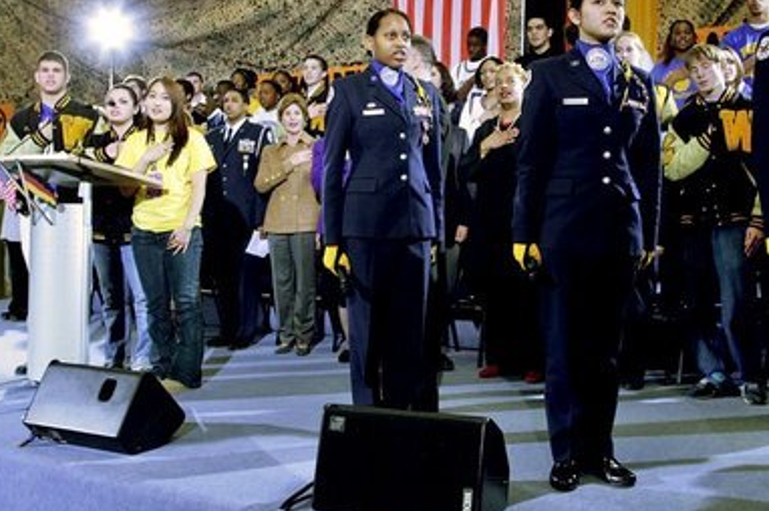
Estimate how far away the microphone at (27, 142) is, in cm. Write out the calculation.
Edge pixels: (0, 146), (52, 147)
Physical size parallel to the image plane ≈ 33.1 cm
Size in the image = sqrt((52 - 0)^2 + (147 - 146)^2) = 52 px
Focal length ≈ 890 px
Distance = focal length * physical size / size in the image = 890 * 33.1 / 52 = 566.5 cm
